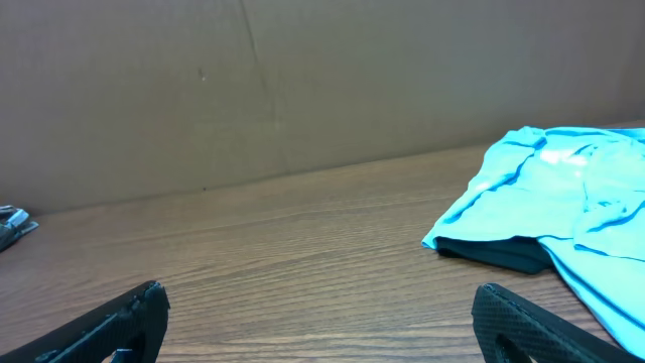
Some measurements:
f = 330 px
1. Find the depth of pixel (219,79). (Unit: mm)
560 mm
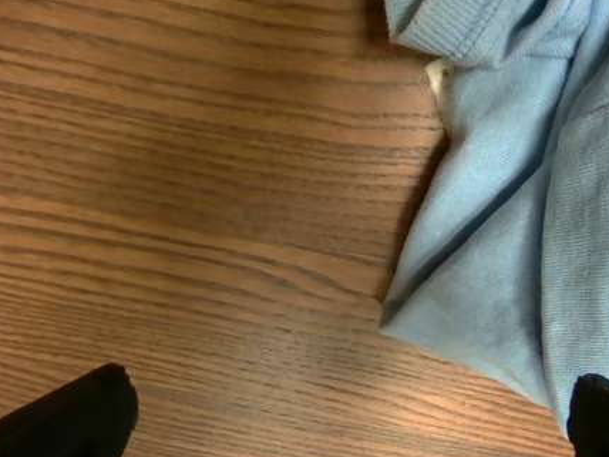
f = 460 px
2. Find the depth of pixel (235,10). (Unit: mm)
153 mm
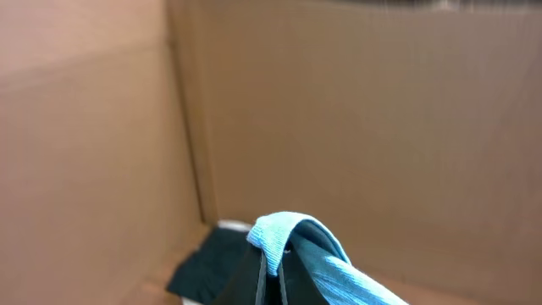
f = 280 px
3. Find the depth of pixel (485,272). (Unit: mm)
731 mm
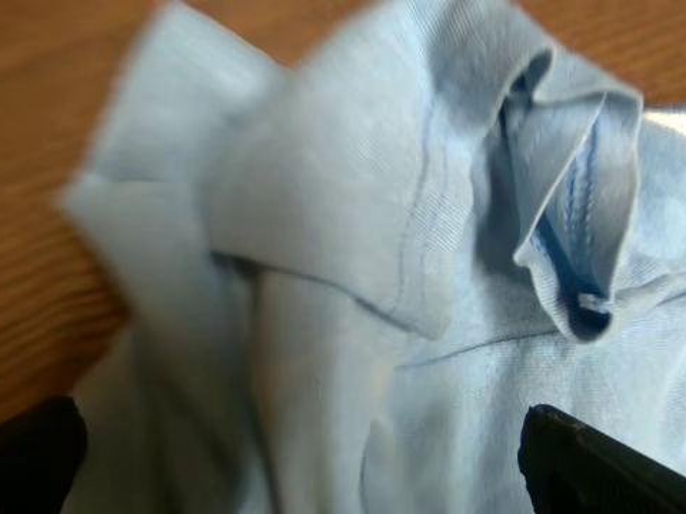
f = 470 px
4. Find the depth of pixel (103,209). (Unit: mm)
126 mm
